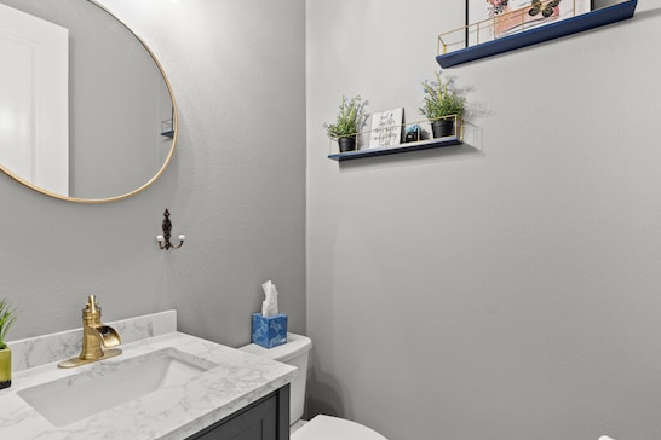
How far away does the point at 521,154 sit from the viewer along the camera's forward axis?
150cm

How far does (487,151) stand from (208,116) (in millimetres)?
1111

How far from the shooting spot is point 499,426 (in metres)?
1.52

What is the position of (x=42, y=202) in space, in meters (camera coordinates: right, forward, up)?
(-0.81, 1.03, 0.05)

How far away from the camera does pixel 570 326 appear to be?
1.40m

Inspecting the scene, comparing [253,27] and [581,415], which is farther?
[253,27]

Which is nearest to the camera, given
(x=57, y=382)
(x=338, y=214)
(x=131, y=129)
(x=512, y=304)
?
(x=57, y=382)

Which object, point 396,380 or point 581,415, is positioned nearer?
point 581,415

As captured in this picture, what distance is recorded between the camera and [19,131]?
0.99m

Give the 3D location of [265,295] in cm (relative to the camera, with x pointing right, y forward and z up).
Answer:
(-30, 174, -35)

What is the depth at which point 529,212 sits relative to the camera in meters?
1.48

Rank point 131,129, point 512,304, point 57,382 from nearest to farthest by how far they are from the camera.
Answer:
point 57,382
point 131,129
point 512,304

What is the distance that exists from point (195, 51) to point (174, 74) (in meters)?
0.15

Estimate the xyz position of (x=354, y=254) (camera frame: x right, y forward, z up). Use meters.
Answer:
(0.11, 1.89, -0.17)

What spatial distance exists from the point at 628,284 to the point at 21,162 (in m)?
1.86

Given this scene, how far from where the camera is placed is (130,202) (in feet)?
4.08

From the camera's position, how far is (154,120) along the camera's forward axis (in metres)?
1.32

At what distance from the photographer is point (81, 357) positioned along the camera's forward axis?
3.41ft

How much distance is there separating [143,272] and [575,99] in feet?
5.26

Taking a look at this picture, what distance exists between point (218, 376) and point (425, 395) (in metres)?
1.09

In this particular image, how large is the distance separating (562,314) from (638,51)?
898mm

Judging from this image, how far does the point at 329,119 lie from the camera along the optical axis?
6.50ft

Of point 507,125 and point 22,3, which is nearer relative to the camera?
point 22,3
